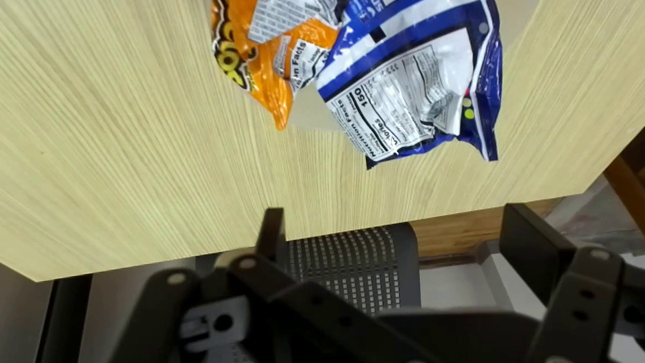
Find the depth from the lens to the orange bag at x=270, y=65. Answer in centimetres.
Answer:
20.6
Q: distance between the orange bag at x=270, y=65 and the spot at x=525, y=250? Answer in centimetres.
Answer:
14.3
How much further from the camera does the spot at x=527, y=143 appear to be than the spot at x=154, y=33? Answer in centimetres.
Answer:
21.9
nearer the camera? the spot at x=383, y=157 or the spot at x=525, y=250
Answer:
spot at x=525, y=250
